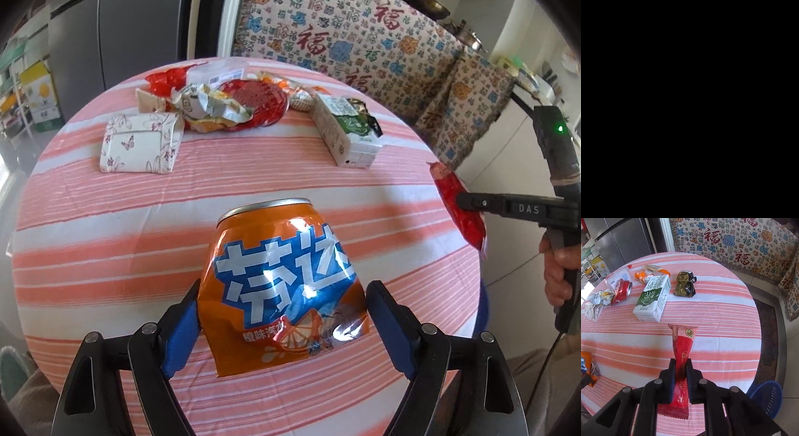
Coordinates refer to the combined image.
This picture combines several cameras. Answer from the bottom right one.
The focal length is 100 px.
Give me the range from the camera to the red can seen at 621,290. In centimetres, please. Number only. 19.2
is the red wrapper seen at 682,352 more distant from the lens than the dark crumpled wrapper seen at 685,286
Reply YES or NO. NO
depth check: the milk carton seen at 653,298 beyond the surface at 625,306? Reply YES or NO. NO
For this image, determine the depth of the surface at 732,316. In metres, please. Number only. 0.199
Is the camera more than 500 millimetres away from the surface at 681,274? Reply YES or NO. NO
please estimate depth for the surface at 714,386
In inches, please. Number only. 2.7
